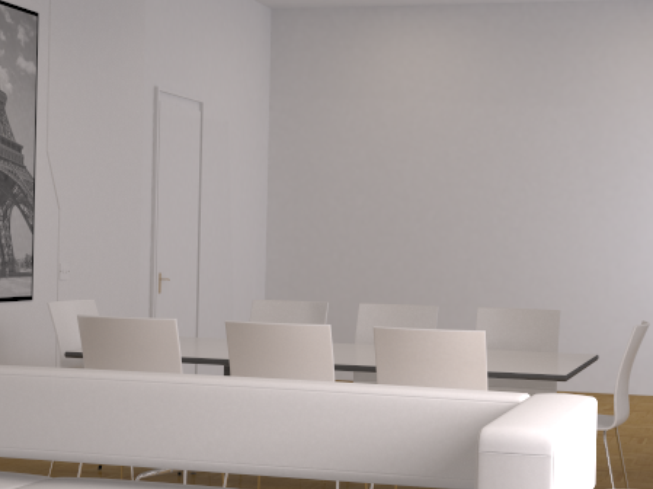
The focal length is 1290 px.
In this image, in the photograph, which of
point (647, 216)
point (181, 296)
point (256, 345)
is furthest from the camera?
point (647, 216)

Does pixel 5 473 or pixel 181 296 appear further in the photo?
pixel 181 296

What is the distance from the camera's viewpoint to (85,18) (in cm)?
871

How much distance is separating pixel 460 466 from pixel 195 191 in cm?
747

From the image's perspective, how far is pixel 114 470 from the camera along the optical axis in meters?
7.14

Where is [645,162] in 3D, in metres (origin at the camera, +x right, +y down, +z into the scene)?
(2.82, -0.73, 11.25)

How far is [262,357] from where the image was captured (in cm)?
552

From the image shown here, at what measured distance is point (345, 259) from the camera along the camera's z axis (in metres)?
12.1

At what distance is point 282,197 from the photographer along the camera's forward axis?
12329 mm

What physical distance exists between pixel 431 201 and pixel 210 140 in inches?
84.9

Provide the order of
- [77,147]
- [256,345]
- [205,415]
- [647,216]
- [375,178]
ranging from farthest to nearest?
1. [375,178]
2. [647,216]
3. [77,147]
4. [256,345]
5. [205,415]

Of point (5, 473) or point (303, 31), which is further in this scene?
point (303, 31)

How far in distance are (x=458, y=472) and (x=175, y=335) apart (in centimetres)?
237

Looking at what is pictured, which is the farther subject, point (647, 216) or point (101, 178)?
point (647, 216)

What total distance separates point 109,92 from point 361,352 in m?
3.45

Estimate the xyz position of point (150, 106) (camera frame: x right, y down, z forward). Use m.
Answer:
(-1.34, -1.05, 10.00)

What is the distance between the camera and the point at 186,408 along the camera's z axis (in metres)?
3.79

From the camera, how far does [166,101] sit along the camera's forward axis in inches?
404

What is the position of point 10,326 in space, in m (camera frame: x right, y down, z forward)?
(-1.90, 0.50, 7.93)

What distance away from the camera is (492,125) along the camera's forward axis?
11689 mm

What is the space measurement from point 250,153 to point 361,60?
4.45ft

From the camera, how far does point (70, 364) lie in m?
6.79

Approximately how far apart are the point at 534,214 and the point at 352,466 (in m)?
8.20
